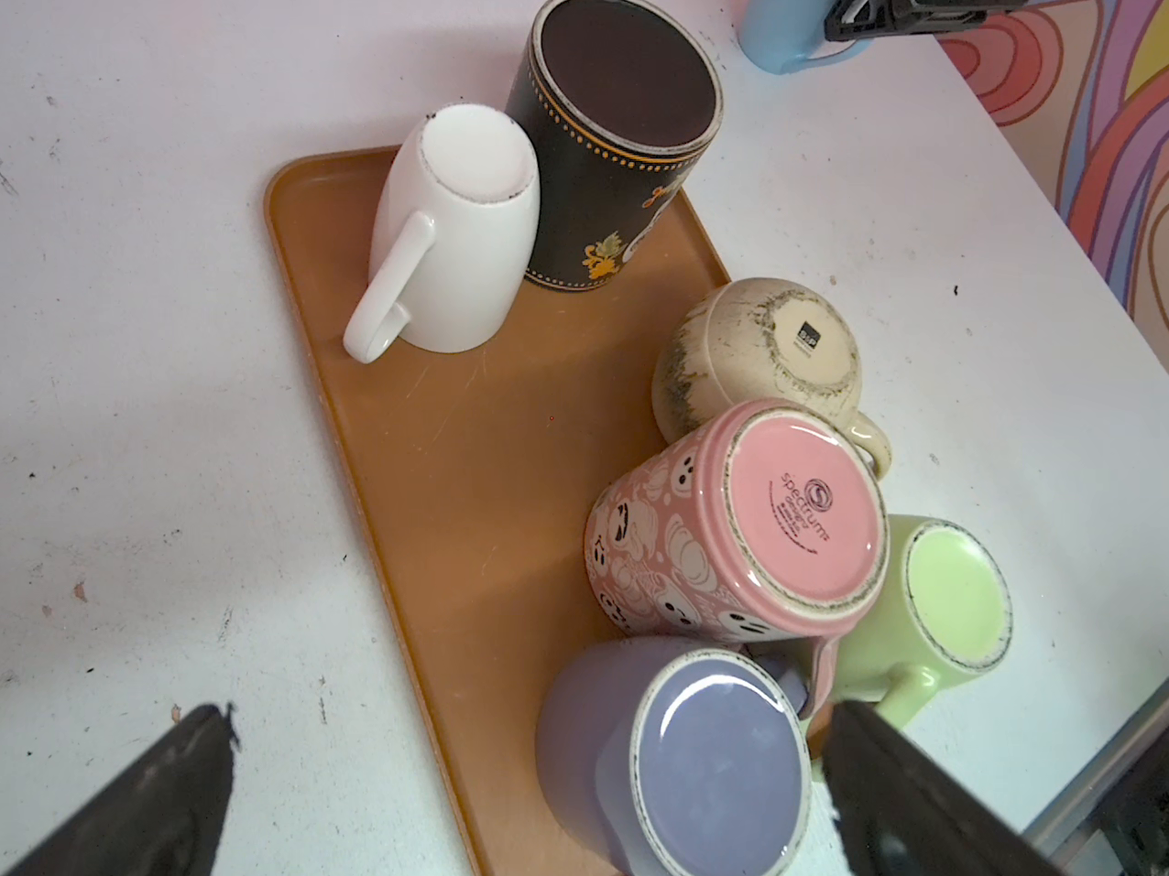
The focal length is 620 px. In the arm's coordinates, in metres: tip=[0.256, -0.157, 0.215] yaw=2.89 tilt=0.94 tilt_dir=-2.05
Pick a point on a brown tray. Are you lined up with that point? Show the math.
Brown tray: at (484, 438)
Where the gripper would land if lowered straight down: (385, 724)
Offset right in the image ≈ 0.039 m
Offset up in the image ≈ 0.127 m
Image right, in the arm's axes = (cos(yaw), sin(yaw)) = (cos(2.89), sin(2.89)) = (-0.969, 0.249)
Image up, in the arm's axes = (-sin(yaw), cos(yaw)) = (-0.249, -0.969)
Move = offset right × image right + offset up × image up = 0.039 × (-0.969, 0.249) + 0.127 × (-0.249, -0.969) = (-0.069, -0.113) m
Goal = tip + move = (0.256, -0.157) + (-0.069, -0.113) = (0.187, -0.270) m
Length of the move = √((-0.069)² + (-0.113)²) = 0.132 m
Lined up (within 0.02 m)? 0.132 ≥ 0.02, so no
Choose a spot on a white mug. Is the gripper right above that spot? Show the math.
White mug: at (453, 232)
Where the gripper would land if lowered straight down: (385, 724)
Offset right in the image ≈ 0.002 m
Offset up in the image ≈ 0.177 m
Image right, in the arm's axes = (cos(yaw), sin(yaw)) = (cos(2.89), sin(2.89)) = (-0.969, 0.249)
Image up, in the arm's axes = (-sin(yaw), cos(yaw)) = (-0.249, -0.969)
Move = offset right × image right + offset up × image up = 0.002 × (-0.969, 0.249) + 0.177 × (-0.249, -0.969) = (-0.046, -0.171) m
Goal = tip + move = (0.256, -0.157) + (-0.046, -0.171) = (0.210, -0.328) m
Length of the move = √((-0.046)² + (-0.171)²) = 0.177 m
Lined up (within 0.02 m)? 0.177 ≥ 0.02, so no
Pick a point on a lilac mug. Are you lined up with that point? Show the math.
Lilac mug: at (673, 774)
Where the gripper would land if lowered straight down: (385, 724)
Offset right in the image ≈ 0.091 m
Offset up in the image ≈ -0.015 m
Image right, in the arm's axes = (cos(yaw), sin(yaw)) = (cos(2.89), sin(2.89)) = (-0.969, 0.249)
Image up, in the arm's axes = (-sin(yaw), cos(yaw)) = (-0.249, -0.969)
Move = offset right × image right + offset up × image up = 0.091 × (-0.969, 0.249) + (-0.015) × (-0.249, -0.969) = (-0.084, 0.037) m
Goal = tip + move = (0.256, -0.157) + (-0.084, 0.037) = (0.172, -0.120) m
Length of the move = √((-0.084)² + 0.037²) = 0.092 m
Lined up (within 0.02 m)? 0.092 ≥ 0.02, so no
